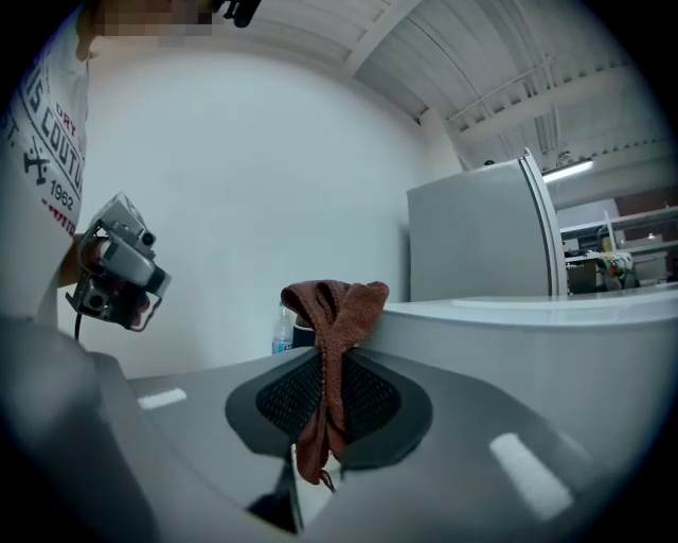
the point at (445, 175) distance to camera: 42 inches
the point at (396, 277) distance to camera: 30 inches
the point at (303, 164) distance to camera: 23 inches
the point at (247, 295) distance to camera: 18 inches
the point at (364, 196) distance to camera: 28 inches
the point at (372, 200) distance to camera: 29 inches
